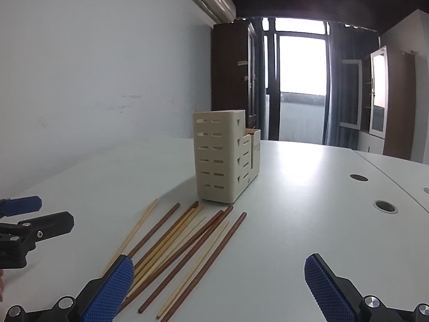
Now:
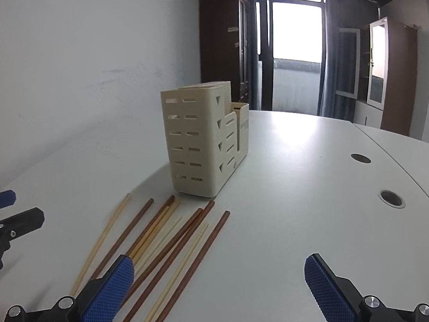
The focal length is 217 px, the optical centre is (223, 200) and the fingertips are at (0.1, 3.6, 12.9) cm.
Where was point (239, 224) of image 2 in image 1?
[251, 229]
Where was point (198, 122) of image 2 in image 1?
[223, 139]
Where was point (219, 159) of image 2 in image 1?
[238, 172]
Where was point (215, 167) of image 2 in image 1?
[234, 178]
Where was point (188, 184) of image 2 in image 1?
[211, 191]
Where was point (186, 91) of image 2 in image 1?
[213, 114]
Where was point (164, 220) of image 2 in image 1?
[190, 218]
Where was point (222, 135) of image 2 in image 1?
[240, 152]
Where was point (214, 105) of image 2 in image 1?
[236, 126]
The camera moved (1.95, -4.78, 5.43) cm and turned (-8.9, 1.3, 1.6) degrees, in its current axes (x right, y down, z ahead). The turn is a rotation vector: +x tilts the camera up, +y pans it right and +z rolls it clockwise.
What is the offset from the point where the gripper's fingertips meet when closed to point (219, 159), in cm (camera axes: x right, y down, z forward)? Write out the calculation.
Same point in image 1: (238, 172)
Lens distortion: small
Corrected for the turn = (238, 172) rotated by (8.9, -1.3, -1.6) degrees = (232, 136)
Disparity in y = 136 - 159 = -23 px
Pixels from centre = 136 - 200 = -64 px
Depth = (focal length * move down - pixels from centre * move ahead) / disparity = (217 * (-4.78) - (-64) * 5.43) / (-23) = (-1037.26 - (-347.52)) / (-23) = -689.74 / (-23) = 30.0 cm
Right of the camera = (x - centre x) * depth / focal length = (219 - 223) * 30.0 / 217 = -0.6 cm
Down from the camera = (y - centre y) * depth / focal length = (159 - 200) * 30.0 / 217 = -5.7 cm
From the fingertips = (right, down, depth) - fingertips = (-0.6, -5.7, 30.0) - (0.1, 3.6, 12.9) = (-0.7, -9.3, 17.1) cm
Between the fingers? no
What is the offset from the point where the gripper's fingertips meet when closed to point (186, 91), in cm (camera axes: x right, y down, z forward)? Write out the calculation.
Same point in image 1: (213, 114)
Lens distortion: too large to triangulate
Depth ~ 24.0 cm
Right of the camera ~ -4.6 cm
Down from the camera ~ -13.4 cm
From the fingertips = (right, down, depth) - fingertips = (-4.6, -13.4, 24.0) - (0.1, 3.6, 12.9) = (-4.7, -17.0, 11.1) cm
Between the fingers? no
